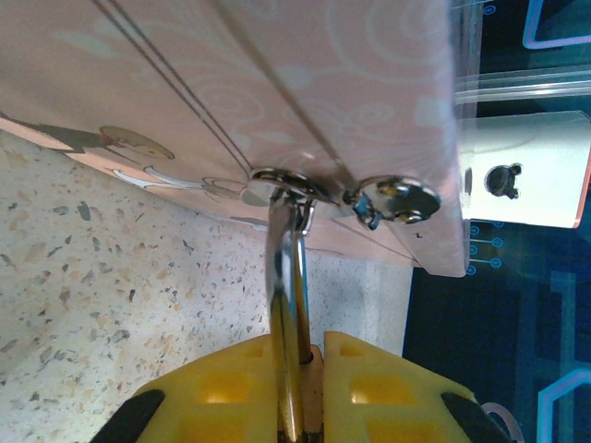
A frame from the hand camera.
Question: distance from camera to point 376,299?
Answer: About 38.5 centimeters

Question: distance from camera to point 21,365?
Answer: About 8.2 centimeters

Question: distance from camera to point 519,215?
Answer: About 45.3 centimeters

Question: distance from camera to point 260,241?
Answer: About 17.0 centimeters

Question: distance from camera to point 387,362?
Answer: About 7.3 centimeters

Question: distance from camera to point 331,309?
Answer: About 26.4 centimeters

